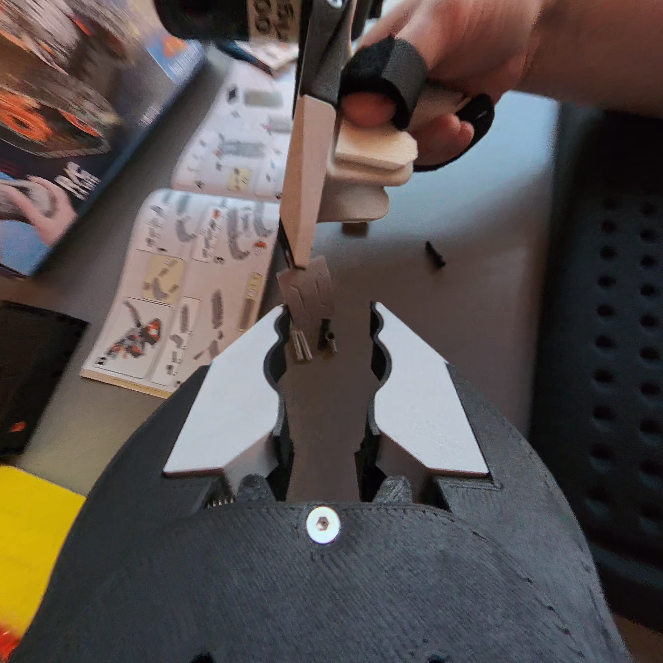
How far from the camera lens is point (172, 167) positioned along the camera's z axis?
0.903 ft

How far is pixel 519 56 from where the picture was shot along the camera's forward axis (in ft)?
0.488

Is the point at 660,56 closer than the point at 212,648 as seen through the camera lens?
No

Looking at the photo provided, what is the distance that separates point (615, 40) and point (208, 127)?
31.4 centimetres

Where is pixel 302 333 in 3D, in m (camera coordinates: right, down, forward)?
(-0.022, 0.001, 0.210)

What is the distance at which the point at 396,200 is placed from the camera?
0.241 meters

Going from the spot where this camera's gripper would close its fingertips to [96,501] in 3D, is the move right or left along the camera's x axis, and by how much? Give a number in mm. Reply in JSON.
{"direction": "left", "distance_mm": 48}

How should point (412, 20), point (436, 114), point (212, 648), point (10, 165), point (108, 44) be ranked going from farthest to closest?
point (108, 44) > point (10, 165) > point (436, 114) > point (412, 20) > point (212, 648)

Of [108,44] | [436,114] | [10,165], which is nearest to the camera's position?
[436,114]

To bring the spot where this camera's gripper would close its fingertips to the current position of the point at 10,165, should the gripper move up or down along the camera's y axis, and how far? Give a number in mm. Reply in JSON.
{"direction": "up", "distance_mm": 105}

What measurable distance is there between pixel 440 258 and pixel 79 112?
1.007ft

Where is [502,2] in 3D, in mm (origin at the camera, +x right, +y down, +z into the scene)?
(74, -143, 121)

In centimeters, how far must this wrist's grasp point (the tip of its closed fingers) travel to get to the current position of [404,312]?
8.0

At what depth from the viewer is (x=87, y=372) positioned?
21.6 cm

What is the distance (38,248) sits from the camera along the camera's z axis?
8.57 inches

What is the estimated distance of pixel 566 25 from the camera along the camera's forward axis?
0.485ft

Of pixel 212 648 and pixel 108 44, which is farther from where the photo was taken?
pixel 108 44

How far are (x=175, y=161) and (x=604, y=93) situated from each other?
0.345m

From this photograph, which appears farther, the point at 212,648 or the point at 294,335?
the point at 294,335

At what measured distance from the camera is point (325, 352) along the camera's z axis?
20.6cm

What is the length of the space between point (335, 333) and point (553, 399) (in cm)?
14.4

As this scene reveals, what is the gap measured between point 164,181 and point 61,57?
9.5 centimetres

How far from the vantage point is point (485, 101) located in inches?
6.08

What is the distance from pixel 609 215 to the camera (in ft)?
0.638

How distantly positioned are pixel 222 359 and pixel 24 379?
206 millimetres

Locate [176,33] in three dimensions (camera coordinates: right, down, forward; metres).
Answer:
(-0.086, -0.166, 0.155)

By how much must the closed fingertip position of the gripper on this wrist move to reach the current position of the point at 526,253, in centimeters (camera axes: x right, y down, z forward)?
(15.1, -4.6, 6.2)
